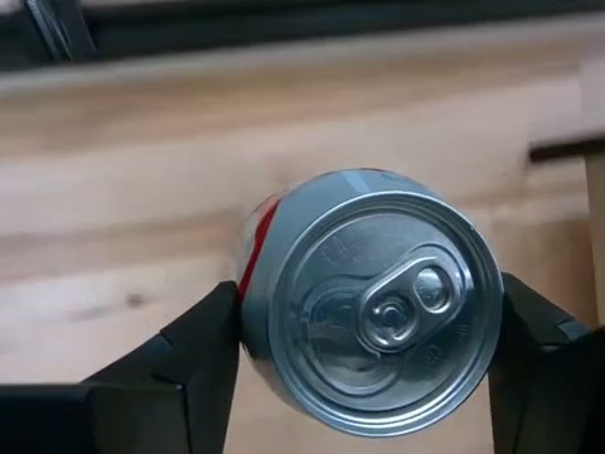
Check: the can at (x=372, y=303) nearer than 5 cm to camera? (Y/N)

N.

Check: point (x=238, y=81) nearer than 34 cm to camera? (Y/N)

Y.

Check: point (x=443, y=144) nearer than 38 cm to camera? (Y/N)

Y.

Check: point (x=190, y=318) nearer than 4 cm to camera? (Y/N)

N.

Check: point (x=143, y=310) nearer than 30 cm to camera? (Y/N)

Y.

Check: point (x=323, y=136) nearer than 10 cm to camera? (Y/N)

N.

